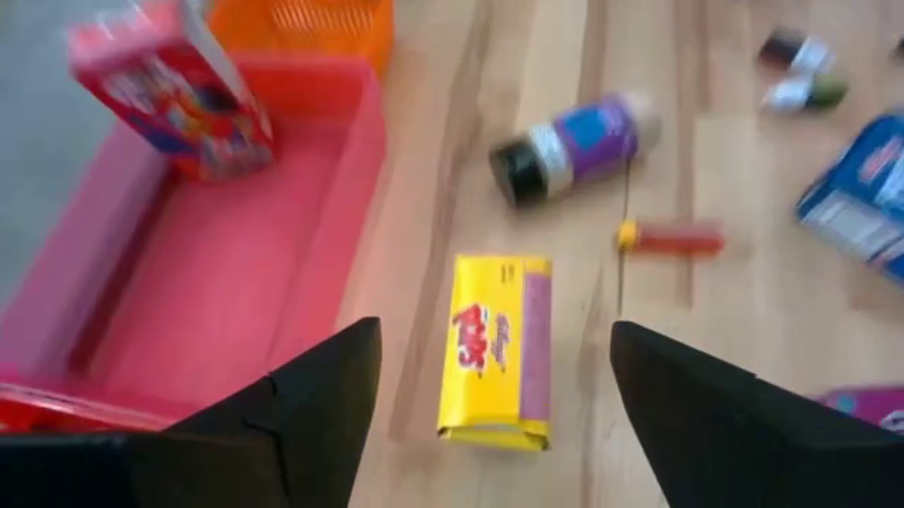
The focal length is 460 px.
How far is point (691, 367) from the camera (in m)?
0.079
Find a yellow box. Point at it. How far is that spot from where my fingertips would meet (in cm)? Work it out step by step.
Where the fingertips would meet: pixel (498, 338), depth ≈ 11.0 cm
Yellow box: pixel (495, 400), depth ≈ 16.1 cm
Forward = object depth − fingertip depth = 16.1 − 11.0 = 5.1 cm
Right of the fingertips ≈ 0.4 cm
Down from the fingertips ≈ 3.1 cm
Total distance = √(forward² + right² + down²) = √(5.1² + 0.4² + 3.1²) = 6.0 cm
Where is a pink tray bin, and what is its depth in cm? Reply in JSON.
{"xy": [184, 287], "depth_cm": 34.1}
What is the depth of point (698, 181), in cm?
32.2
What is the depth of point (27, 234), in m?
0.386
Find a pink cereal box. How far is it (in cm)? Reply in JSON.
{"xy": [149, 61], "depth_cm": 27.5}
